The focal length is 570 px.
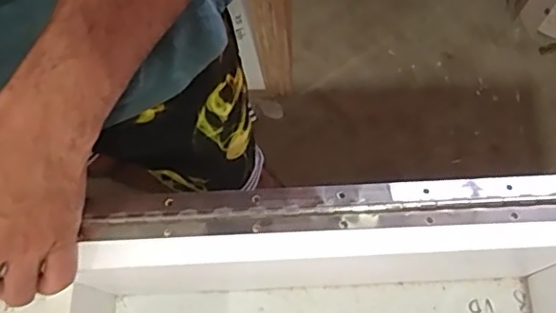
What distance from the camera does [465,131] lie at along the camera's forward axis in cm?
118.5

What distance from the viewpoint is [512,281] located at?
1.763 ft

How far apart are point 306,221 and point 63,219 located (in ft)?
0.55

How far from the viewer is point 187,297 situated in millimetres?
561

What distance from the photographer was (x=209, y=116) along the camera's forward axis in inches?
22.22

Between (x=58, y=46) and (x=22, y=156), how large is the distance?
2.89 inches

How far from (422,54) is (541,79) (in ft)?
0.90

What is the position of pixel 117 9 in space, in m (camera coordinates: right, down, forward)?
(-0.089, -0.082, 0.336)

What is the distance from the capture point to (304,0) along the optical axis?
1.32 m

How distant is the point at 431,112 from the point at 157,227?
2.977 feet

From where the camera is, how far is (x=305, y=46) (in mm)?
1275

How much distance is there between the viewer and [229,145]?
0.61 meters

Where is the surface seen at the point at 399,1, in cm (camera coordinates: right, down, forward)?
(28.8, -36.0, 132.6)

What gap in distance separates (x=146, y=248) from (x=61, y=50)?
0.15 metres

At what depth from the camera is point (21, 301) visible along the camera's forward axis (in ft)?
1.34

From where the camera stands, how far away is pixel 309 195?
43.0 centimetres

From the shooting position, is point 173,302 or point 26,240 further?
point 173,302

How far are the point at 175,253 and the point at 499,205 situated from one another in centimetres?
24.3

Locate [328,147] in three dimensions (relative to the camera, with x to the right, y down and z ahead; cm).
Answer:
(11.3, -1.8, 122.8)
